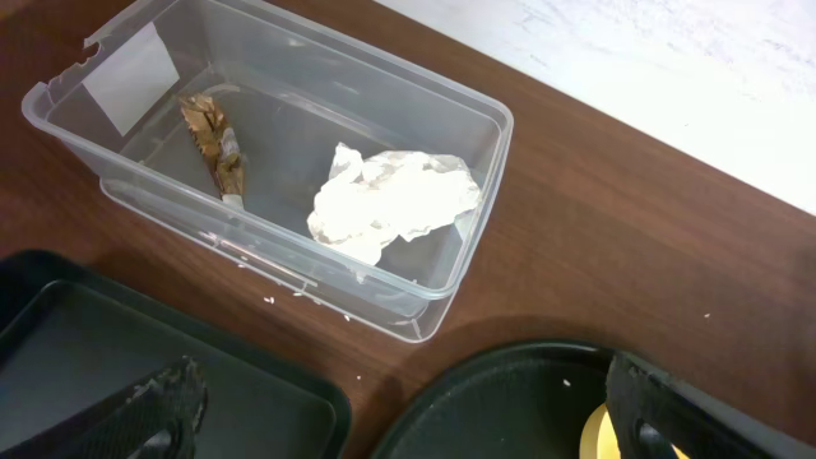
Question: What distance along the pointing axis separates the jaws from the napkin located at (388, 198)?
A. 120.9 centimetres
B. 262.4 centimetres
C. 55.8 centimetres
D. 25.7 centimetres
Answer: D

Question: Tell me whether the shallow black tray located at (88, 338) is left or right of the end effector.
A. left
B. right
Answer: A

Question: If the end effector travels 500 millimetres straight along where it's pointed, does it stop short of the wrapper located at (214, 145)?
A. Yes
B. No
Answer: B

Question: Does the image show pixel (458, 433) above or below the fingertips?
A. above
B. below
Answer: B

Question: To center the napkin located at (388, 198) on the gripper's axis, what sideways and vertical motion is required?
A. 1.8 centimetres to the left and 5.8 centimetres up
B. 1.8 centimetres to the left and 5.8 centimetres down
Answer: B

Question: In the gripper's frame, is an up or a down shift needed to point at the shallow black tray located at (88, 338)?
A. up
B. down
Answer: B

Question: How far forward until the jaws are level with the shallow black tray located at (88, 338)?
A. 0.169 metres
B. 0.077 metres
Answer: A

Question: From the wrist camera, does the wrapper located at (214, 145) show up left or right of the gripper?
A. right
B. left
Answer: B

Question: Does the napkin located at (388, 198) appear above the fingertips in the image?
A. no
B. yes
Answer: B

